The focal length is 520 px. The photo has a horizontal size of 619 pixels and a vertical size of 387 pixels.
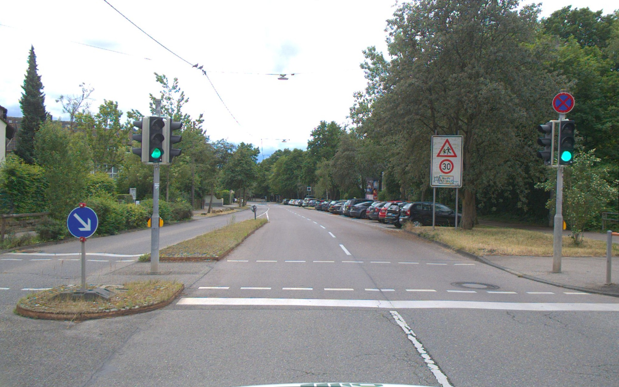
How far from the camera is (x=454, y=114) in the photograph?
24.0m

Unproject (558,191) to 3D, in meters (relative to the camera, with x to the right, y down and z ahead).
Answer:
(7.82, 0.02, 16.70)

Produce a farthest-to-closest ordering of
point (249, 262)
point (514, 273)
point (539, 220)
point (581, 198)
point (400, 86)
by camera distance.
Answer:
point (539, 220) > point (400, 86) > point (581, 198) > point (249, 262) > point (514, 273)

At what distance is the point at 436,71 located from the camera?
20186 millimetres

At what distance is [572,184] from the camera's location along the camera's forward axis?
16085 mm

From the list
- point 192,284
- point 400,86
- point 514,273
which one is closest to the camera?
point 192,284

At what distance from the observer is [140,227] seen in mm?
24605

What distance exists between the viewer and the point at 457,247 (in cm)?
1571

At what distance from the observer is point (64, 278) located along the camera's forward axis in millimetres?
9802

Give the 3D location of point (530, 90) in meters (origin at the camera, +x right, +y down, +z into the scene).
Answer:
(7.82, -3.44, 18.85)

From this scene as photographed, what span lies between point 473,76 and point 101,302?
16.0 m

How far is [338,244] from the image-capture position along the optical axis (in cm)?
1709

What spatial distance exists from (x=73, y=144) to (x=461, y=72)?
46.9 feet

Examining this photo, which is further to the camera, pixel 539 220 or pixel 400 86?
pixel 539 220

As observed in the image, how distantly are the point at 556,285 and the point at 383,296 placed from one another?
377cm

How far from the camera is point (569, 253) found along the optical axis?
45.8 feet

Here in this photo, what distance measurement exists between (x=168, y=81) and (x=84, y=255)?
19529 millimetres

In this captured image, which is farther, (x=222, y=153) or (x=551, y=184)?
(x=222, y=153)

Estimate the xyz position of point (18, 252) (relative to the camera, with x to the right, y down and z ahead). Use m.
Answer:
(-8.08, 1.60, 14.20)

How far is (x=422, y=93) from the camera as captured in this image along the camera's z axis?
24.2m

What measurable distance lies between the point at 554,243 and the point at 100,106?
41.4 meters

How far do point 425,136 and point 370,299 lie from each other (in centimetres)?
1712

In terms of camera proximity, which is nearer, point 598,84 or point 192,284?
point 192,284
